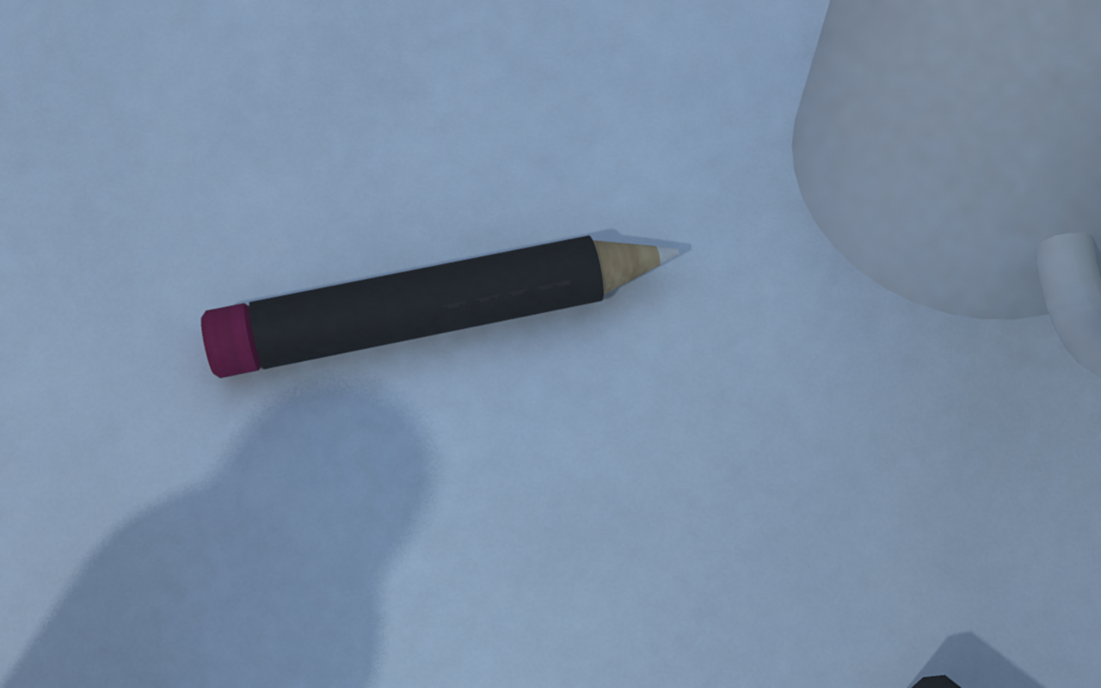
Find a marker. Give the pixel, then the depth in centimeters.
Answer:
(420, 303), 25.2 centimeters

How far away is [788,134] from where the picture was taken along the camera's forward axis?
0.935 feet

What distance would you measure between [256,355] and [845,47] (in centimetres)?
11.9

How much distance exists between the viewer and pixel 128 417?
0.25 m

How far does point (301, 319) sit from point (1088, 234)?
0.463 feet

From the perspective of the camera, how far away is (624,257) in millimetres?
259

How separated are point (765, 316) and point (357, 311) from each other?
7.9cm

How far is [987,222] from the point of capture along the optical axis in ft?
0.78

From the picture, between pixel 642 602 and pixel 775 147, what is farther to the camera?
pixel 775 147

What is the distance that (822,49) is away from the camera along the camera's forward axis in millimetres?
254

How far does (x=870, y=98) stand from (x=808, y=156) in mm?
35

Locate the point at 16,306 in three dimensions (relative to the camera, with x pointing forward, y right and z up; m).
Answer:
(0.264, -0.103, 0.007)

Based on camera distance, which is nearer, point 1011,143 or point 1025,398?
point 1011,143

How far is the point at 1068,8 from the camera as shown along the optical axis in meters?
0.19

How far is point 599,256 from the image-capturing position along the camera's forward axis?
0.844ft

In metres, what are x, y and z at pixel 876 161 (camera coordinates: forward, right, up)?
(0.244, 0.058, 0.033)

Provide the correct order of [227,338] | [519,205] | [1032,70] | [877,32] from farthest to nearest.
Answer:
[519,205], [227,338], [877,32], [1032,70]

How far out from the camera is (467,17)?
0.977 ft
